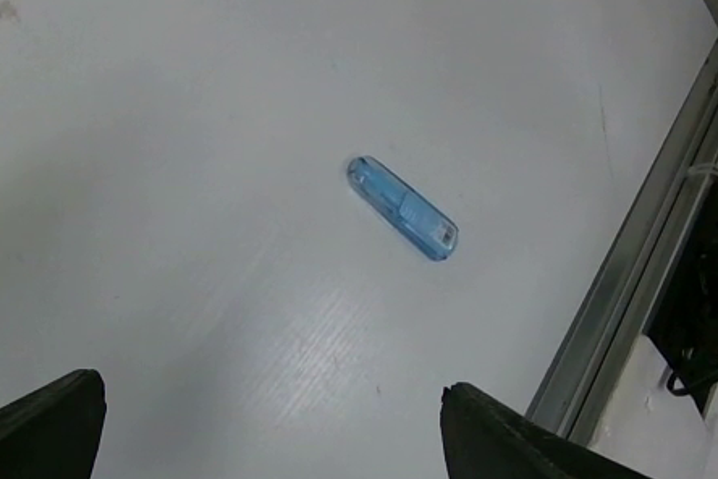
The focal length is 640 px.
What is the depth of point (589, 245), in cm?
48.9
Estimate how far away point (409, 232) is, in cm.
38.8
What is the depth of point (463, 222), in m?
0.421
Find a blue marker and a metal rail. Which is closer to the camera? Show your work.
Blue marker: pixel (401, 211), depth ≈ 38.1 cm
Metal rail: pixel (618, 300), depth ≈ 51.4 cm
Comparison: 38.1 < 51.4
Answer: blue marker
